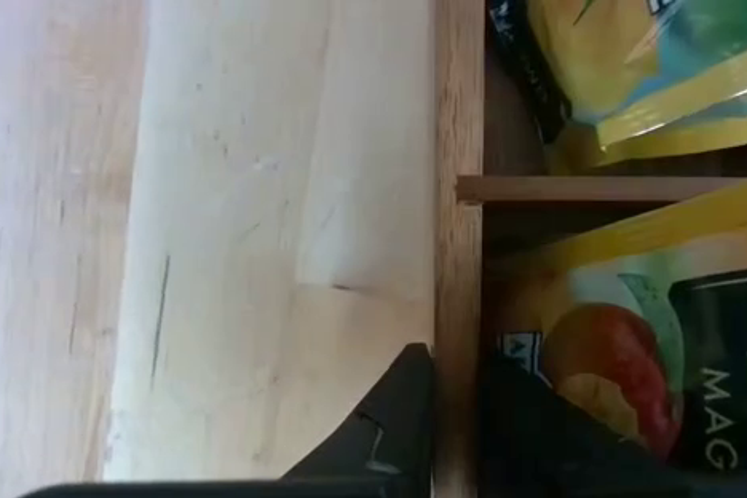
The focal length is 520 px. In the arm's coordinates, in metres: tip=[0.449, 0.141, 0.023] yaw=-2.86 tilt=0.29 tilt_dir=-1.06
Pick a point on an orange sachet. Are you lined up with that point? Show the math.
Orange sachet: at (652, 334)
Where the gripper would land: (456, 348)
Offset right in the image: about 0.025 m
Offset up in the image: about 0.015 m
Image right, in the arm's axes = (cos(yaw), sin(yaw)) = (cos(-2.86), sin(-2.86)) = (-0.961, -0.278)
Image up, in the arm's axes = (-sin(yaw), cos(yaw)) = (0.278, -0.961)
Move = offset right * image right + offset up * image up = 0.025 * (-0.961, -0.278) + 0.015 * (0.278, -0.961) = (-0.020, -0.021) m
New position = tip + move = (0.449, 0.141) + (-0.020, -0.021) = (0.429, 0.120) m
Distance to move = sqrt((-0.020)^2 + (-0.021)^2) = 0.029 m
Lined up (within 0.02 m)? 0.029 >= 0.02, so no
